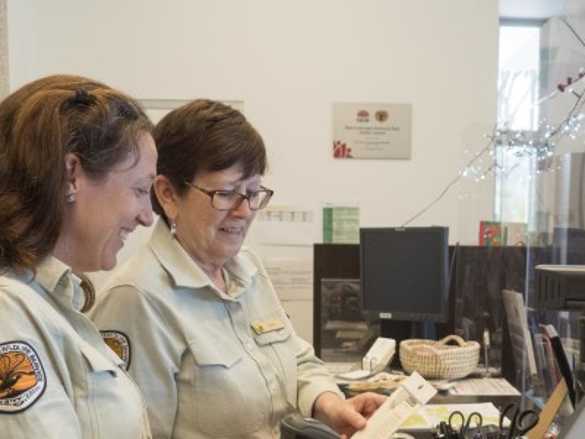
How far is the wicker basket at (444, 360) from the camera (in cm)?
245.9
